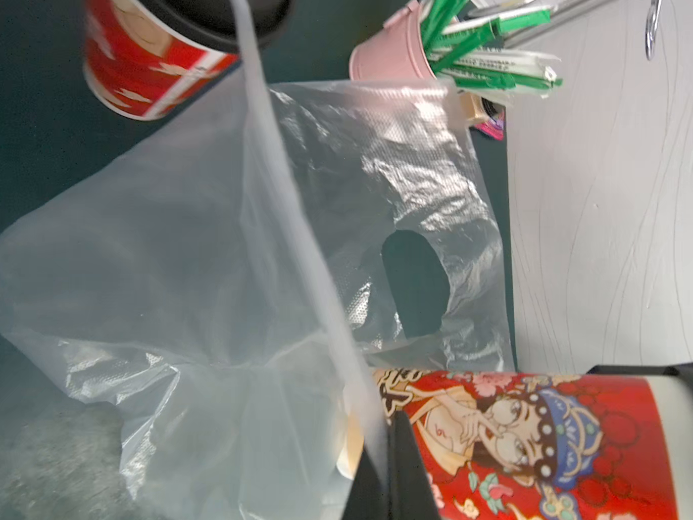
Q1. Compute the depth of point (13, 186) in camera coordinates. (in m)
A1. 0.244 m

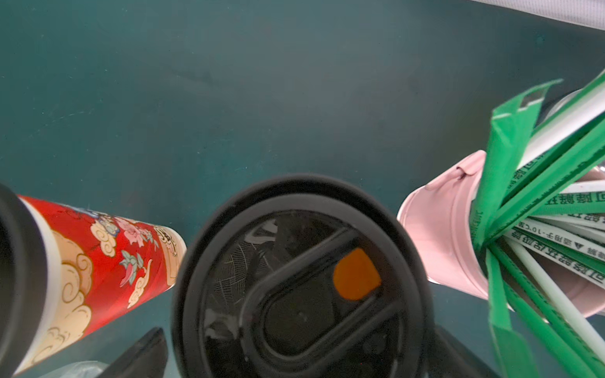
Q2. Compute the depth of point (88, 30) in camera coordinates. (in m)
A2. 0.293 m

